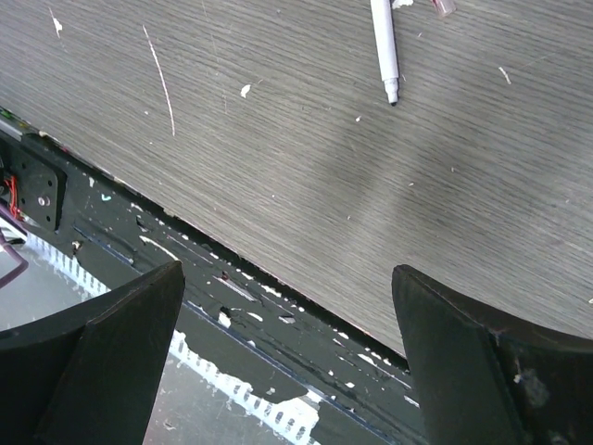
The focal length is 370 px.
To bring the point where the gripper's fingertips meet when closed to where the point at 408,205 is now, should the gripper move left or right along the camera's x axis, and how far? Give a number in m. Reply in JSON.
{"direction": "right", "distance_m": 0.072}

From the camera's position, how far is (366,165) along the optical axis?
22.1cm

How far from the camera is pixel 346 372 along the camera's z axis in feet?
0.88

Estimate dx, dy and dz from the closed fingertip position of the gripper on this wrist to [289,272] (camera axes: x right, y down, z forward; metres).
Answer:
(0.001, 0.015, 0.118)

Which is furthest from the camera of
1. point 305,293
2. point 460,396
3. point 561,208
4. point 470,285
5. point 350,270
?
point 305,293

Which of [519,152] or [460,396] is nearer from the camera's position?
[460,396]

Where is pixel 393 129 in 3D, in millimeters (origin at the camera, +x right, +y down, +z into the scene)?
(59, -56, 209)

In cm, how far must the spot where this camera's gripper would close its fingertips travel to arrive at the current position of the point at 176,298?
4.5

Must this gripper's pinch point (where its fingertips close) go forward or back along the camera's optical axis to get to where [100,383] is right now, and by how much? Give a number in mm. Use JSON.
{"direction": "back", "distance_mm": 63}

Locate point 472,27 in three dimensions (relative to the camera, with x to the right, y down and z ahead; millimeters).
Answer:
(90, -99, 179)

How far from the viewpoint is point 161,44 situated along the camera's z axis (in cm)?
26.0

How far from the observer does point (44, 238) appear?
389 millimetres

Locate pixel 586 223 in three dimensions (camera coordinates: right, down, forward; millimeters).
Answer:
(149, -1, 181)

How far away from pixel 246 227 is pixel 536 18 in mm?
206

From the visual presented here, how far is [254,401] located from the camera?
0.32 meters

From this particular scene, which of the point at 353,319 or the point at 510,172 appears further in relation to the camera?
the point at 353,319

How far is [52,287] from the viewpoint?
411 mm

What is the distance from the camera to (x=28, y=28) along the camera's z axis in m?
0.32

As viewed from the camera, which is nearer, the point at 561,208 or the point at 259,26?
the point at 561,208

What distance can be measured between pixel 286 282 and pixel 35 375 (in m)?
0.21

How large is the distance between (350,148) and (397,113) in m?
0.03

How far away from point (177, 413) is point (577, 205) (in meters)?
0.38

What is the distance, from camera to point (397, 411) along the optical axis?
260 mm

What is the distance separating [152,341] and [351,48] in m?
0.18

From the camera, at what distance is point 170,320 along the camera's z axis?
0.440ft

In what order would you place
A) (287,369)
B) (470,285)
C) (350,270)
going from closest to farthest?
(470,285) < (350,270) < (287,369)

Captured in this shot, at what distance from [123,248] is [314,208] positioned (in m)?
0.20
